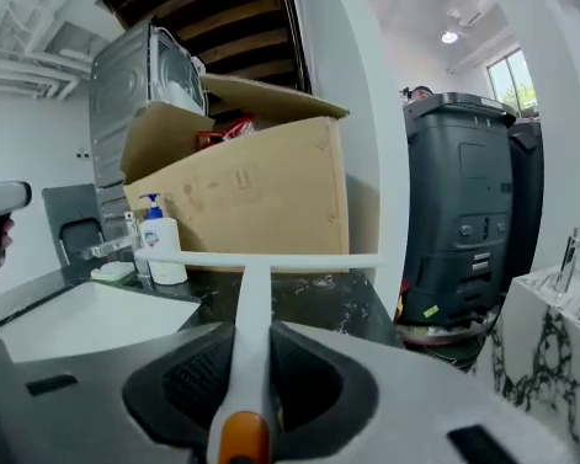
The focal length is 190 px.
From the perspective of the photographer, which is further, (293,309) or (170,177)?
(170,177)

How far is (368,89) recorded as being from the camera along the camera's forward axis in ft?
1.466

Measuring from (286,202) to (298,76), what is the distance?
5.562 feet

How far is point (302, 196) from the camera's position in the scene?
317 mm

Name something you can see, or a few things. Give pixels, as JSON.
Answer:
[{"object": "black wheeled bin", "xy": [466, 206]}]

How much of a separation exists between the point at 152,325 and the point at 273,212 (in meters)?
0.276

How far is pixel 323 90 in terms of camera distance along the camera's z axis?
3.818 feet

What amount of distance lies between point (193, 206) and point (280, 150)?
20.4 centimetres

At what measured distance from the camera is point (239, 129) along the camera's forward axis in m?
0.524

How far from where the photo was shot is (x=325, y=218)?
1.087 ft

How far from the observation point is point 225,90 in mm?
279

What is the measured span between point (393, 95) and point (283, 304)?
0.608 metres

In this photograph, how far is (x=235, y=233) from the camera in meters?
0.355

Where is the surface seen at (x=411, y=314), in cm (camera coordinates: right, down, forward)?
(53.4, 34.5, 71.9)

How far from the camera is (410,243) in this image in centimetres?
71.1

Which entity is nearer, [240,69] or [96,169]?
[96,169]

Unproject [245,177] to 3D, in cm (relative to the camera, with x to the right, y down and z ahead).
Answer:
(-7.5, -9.5, 30.9)

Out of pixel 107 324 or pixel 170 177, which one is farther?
pixel 170 177
